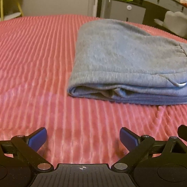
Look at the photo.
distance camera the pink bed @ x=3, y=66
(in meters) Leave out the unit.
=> 0.249
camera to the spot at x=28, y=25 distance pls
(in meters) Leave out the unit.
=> 0.400
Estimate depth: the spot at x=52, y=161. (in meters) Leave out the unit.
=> 0.144
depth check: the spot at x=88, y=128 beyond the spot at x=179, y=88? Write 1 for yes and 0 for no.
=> 0
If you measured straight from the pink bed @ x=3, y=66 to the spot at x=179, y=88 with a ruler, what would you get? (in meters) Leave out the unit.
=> 0.383
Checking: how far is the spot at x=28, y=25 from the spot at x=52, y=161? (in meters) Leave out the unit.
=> 0.476
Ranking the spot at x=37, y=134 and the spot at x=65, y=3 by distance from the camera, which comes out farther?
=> spot at x=65, y=3
